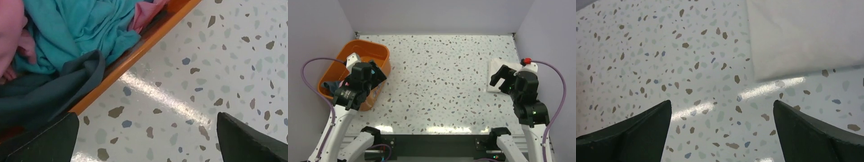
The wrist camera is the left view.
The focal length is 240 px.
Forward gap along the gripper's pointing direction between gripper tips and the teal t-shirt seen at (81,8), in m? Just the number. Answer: 0.145
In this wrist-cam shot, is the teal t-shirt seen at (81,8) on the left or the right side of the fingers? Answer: left
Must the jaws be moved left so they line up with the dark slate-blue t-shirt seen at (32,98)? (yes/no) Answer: yes
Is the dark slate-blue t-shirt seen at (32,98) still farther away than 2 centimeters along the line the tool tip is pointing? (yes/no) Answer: yes
